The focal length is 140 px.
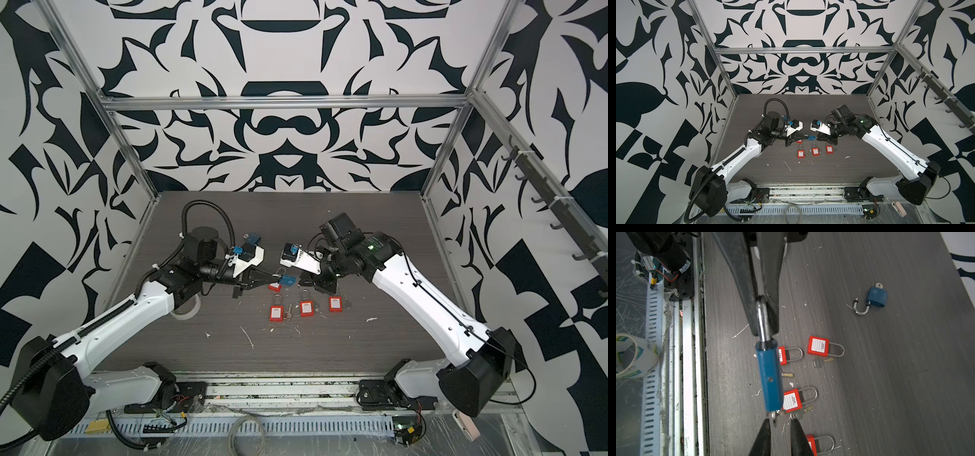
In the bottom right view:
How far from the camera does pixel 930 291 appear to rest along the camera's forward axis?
1.379 ft

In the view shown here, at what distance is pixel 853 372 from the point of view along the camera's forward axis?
13.64 inches

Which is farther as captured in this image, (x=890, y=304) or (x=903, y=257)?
(x=903, y=257)

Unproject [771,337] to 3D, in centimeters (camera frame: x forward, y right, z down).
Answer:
(7.8, -1.4, -0.3)

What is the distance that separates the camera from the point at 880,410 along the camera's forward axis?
334 mm

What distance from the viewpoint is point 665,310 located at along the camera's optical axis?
31.9 centimetres

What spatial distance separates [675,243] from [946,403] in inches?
28.19

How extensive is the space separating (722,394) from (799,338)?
0.709 feet

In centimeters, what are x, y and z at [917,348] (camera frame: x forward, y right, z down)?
(37.8, 30.2, 1.0)

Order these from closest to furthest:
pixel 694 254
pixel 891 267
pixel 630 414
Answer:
pixel 630 414, pixel 694 254, pixel 891 267

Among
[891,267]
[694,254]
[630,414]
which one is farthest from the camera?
[891,267]

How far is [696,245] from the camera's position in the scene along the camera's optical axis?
1.221 ft

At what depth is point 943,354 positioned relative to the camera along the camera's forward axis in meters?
0.383

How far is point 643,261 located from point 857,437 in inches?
24.14

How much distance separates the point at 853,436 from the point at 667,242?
563 millimetres

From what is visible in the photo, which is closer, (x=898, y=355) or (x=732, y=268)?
(x=732, y=268)

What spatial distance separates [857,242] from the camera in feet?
1.426

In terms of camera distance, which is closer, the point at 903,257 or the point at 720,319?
the point at 720,319

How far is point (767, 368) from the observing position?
0.076 meters

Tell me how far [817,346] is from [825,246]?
288 millimetres

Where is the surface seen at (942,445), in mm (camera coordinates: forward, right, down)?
(332, 316, 208)

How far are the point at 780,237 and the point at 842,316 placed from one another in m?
0.332

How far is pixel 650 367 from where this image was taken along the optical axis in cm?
28.3
